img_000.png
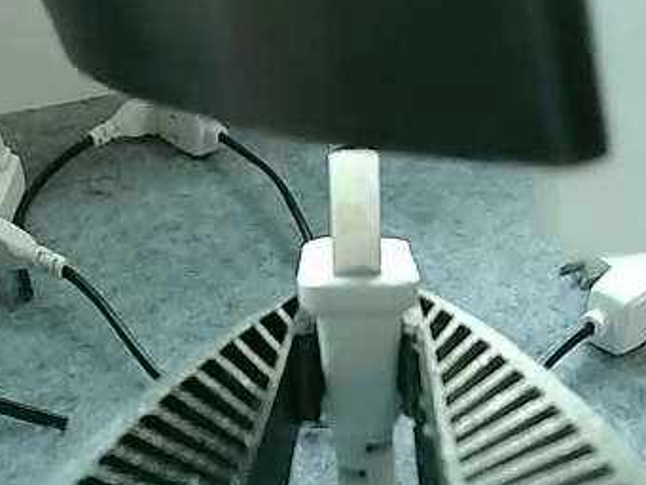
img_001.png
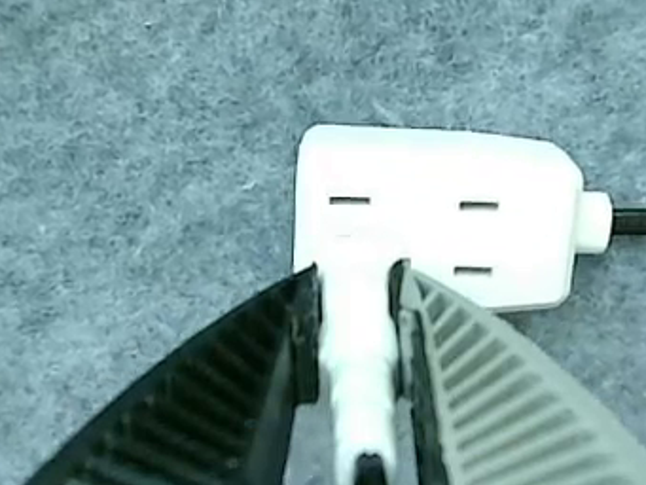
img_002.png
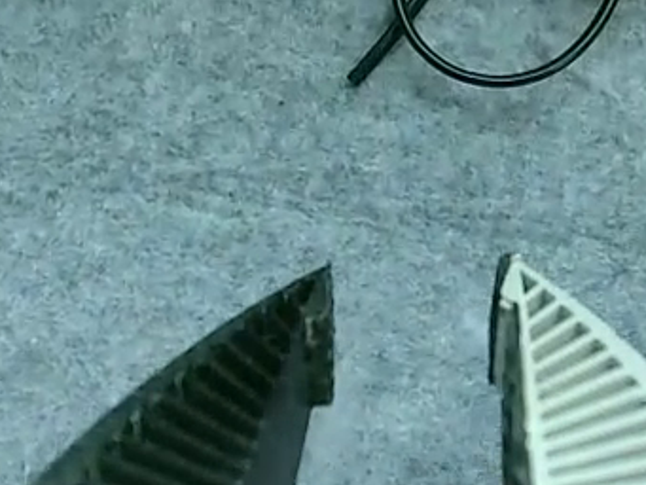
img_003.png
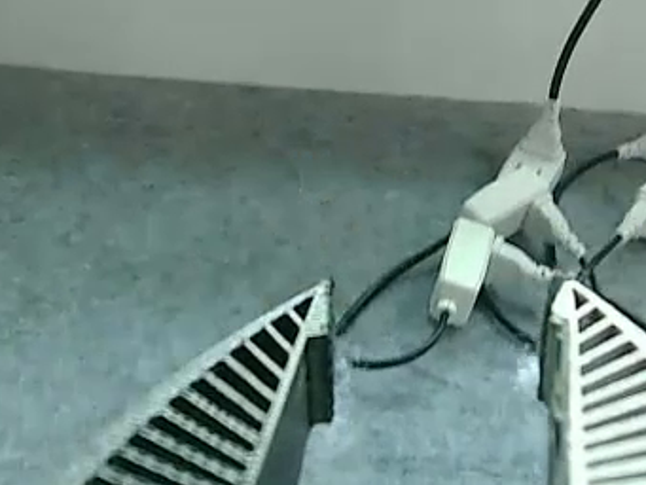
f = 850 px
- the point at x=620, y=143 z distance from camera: 0.517 metres
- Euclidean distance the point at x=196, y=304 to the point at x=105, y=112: 0.158 metres
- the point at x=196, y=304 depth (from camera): 0.388 metres
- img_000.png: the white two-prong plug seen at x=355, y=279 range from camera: 0.117 metres
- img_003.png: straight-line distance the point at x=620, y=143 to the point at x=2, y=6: 0.390 metres
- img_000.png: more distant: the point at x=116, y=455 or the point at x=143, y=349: The point at x=143, y=349
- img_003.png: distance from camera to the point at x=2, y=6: 0.533 metres
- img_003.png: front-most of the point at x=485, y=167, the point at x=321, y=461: The point at x=321, y=461
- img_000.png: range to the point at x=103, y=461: 0.093 metres
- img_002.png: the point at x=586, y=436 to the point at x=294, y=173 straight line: 0.160 metres
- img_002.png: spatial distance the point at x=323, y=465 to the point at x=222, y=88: 0.113 metres
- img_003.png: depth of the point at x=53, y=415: 0.340 metres
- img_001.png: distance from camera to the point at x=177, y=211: 0.167 metres
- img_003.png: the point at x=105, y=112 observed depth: 0.489 metres
